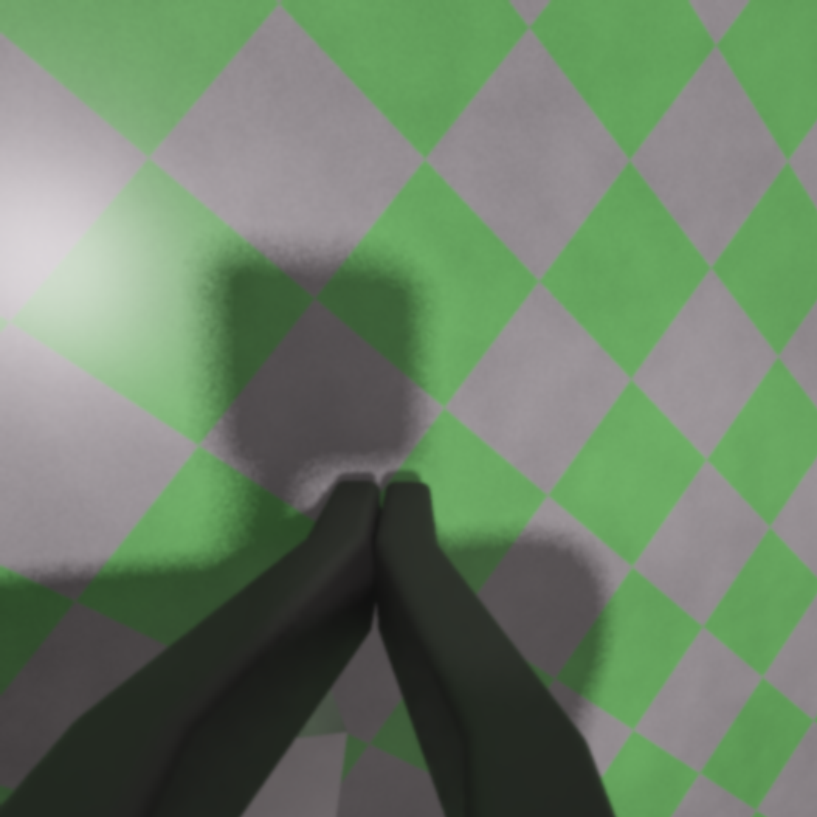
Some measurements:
Query: How far is the spot at pixel (x=501, y=237) from the end effector fingertips?
Result: 7.0cm
Query: Compared with the jaws, is the spot at pixel (x=118, y=11) on the left or the right?
Result: left
Query: Give me the side offset to the spot at pixel (x=307, y=419), measured from the fingertips.
Result: 1.6cm left
Query: Compute the distance along the gripper's forward axis from the finger tips to the spot at pixel (x=118, y=11).
Result: 1.4cm
Query: Forward gap along the gripper's axis between gripper tips and the spot at pixel (x=307, y=419)?
Result: 0.9cm
